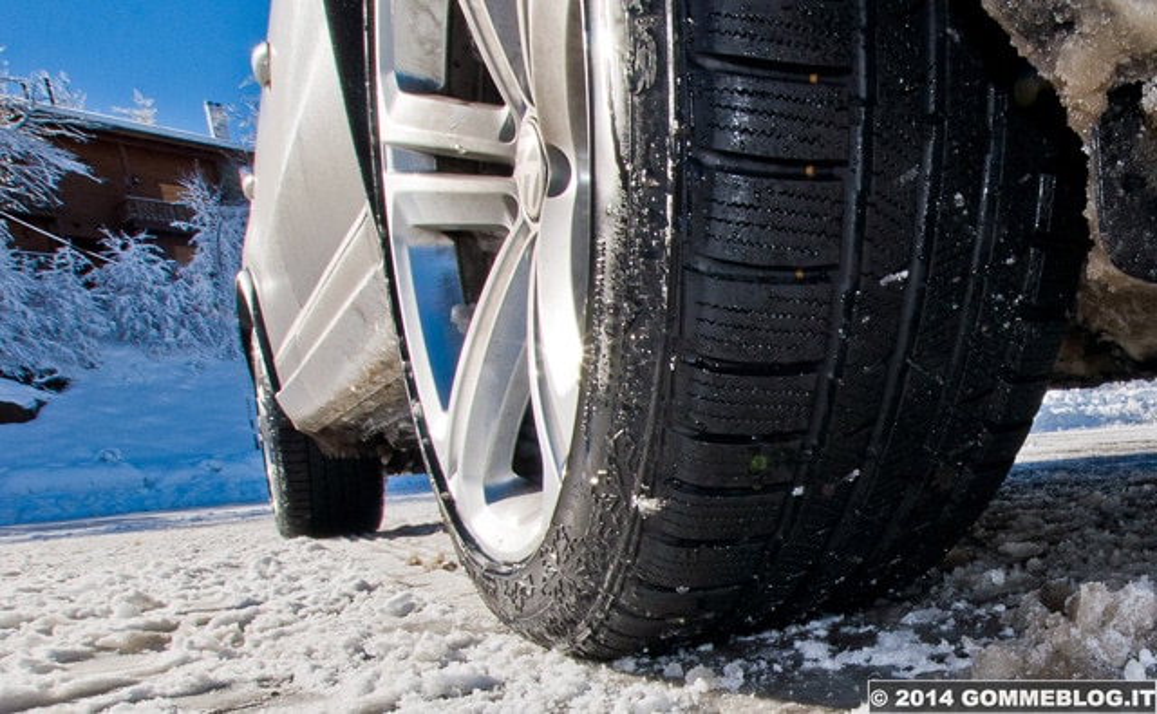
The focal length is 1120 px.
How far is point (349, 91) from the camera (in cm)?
86.9
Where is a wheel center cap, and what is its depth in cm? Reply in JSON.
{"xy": [530, 170], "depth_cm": 73.5}
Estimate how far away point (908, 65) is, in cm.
59.2
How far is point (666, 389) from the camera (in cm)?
60.7
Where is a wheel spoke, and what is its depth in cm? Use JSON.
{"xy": [557, 329], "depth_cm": 71.4}
